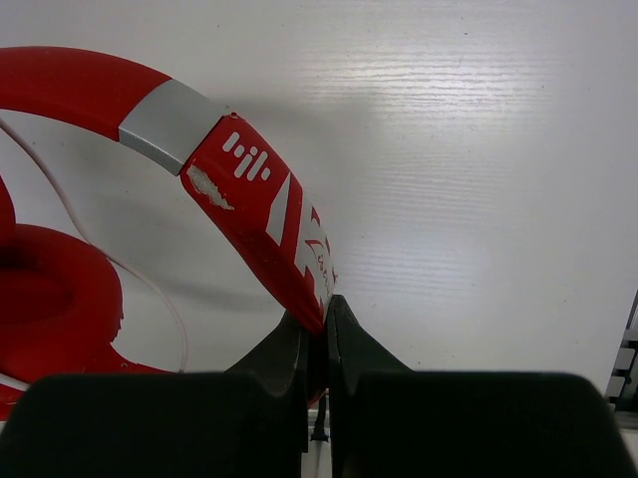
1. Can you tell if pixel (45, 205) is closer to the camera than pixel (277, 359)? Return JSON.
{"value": false}
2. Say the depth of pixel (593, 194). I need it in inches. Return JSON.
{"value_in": 10.9}
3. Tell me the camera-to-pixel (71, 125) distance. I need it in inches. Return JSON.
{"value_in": 11.3}
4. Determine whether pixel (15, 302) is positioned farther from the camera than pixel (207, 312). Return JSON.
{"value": false}
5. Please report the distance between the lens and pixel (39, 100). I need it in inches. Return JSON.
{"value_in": 3.1}
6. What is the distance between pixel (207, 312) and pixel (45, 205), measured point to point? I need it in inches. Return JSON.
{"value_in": 6.0}
